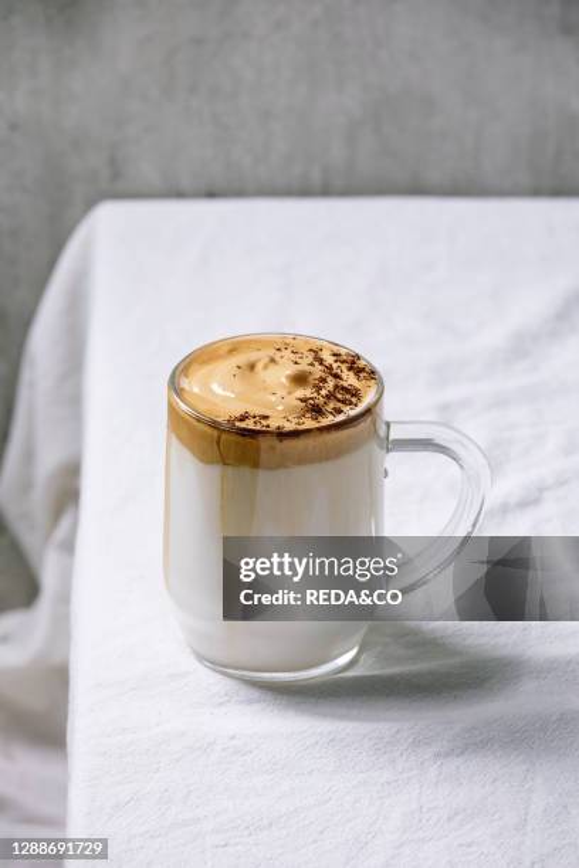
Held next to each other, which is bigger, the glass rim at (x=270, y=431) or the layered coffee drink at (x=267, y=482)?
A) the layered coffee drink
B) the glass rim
A
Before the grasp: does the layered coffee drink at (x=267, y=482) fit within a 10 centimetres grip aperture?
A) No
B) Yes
B
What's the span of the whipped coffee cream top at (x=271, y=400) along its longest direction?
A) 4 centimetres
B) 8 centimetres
B
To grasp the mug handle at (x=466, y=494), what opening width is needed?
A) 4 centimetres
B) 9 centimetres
A
